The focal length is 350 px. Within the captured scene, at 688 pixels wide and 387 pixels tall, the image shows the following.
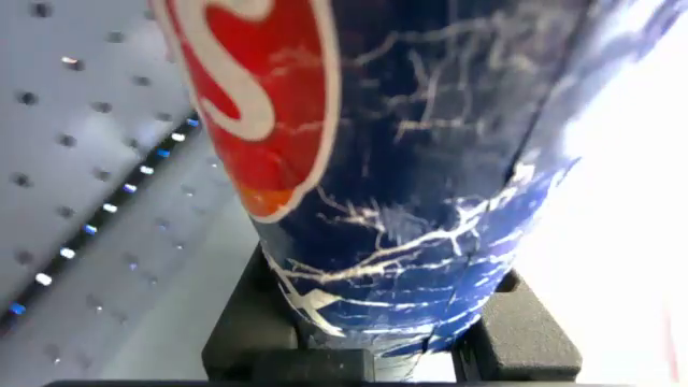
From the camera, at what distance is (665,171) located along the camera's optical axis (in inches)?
10.61

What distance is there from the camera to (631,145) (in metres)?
0.28

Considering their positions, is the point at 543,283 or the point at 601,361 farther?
the point at 543,283

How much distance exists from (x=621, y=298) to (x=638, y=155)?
0.14 meters

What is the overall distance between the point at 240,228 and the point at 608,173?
27.8 cm

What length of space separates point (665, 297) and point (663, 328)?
0.069 ft

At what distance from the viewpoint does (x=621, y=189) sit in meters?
0.26

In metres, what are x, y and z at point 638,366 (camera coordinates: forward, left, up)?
(0.186, -0.156, -0.088)

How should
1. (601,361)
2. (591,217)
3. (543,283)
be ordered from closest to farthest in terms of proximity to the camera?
(601,361), (543,283), (591,217)

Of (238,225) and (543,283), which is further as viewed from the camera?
(238,225)

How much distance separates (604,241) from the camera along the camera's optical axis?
231 mm

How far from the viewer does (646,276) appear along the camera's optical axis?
0.22 meters

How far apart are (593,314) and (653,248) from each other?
0.231ft

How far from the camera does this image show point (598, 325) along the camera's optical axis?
0.652ft

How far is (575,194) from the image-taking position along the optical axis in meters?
0.26

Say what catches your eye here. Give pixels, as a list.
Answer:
- blue wrap (431,161)

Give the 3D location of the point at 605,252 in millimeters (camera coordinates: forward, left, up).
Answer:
(227, -169, -34)

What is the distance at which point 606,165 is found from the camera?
0.893 feet
